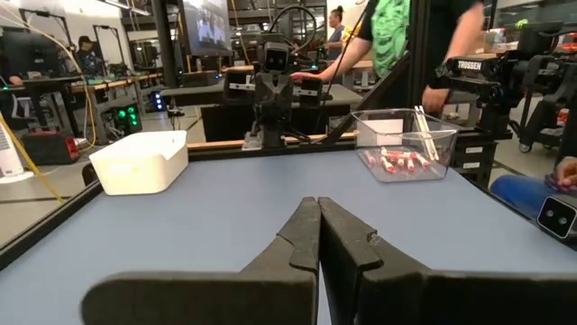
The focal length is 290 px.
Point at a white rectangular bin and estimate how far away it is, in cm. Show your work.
Location: (139, 165)
Endpoints: (93, 165), (187, 161)
Span in the image = √((187 − 93)² + (165 − 161)²) = 94 px
Real span ≈ 18.8 cm
Distance = focal length × real span / span in the image = 290 × 18.8 / 94 = 58.0 cm
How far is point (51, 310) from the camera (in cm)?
31.0
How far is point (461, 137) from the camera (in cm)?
75.8
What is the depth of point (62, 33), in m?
4.174
